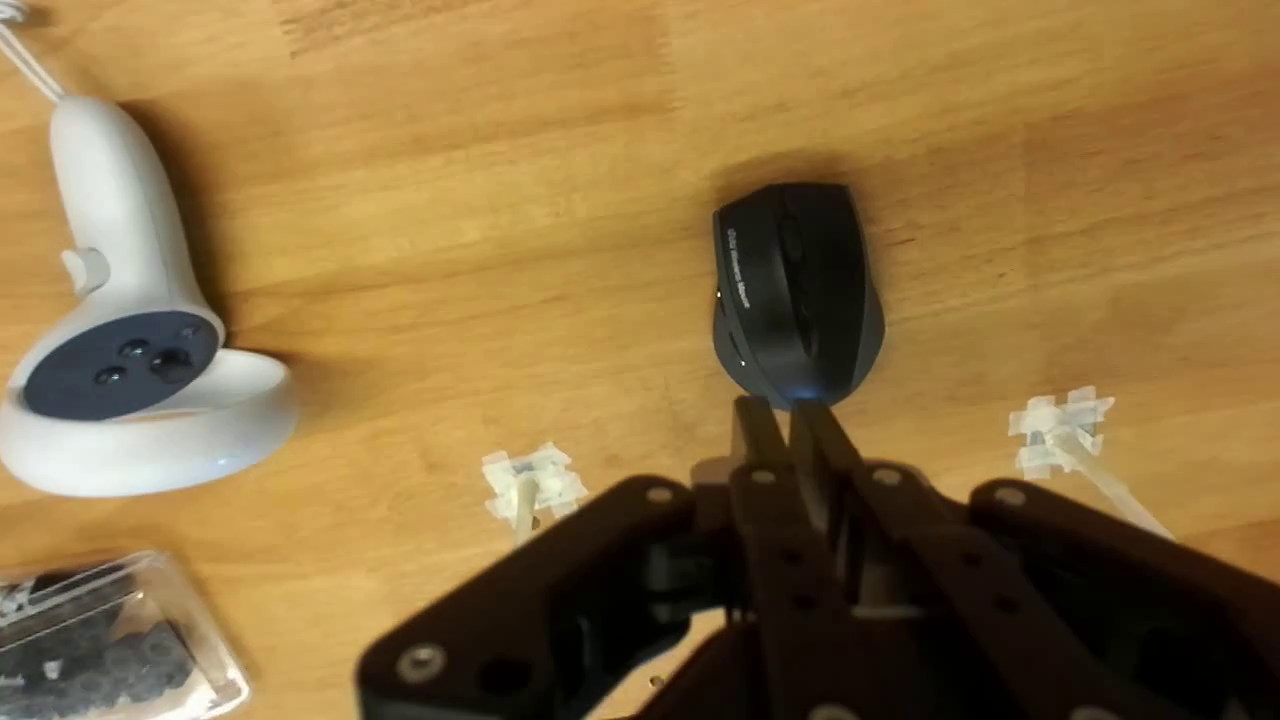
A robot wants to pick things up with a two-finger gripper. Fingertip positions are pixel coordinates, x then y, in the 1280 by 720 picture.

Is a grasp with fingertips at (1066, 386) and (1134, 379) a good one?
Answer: No

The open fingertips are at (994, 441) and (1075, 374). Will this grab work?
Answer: No

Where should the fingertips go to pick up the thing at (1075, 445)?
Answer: [[1058, 482], [1122, 474]]

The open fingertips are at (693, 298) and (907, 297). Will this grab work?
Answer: Yes

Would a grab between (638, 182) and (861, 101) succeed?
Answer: No

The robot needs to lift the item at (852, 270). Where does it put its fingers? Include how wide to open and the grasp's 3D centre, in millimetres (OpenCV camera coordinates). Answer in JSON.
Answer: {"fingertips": [[696, 301], [896, 280]], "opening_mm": 82, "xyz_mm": [63, -30, 302]}

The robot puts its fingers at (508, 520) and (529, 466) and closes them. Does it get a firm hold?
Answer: Yes

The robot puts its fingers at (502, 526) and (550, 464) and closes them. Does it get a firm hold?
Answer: Yes

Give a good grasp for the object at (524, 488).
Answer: [[492, 490], [557, 501]]

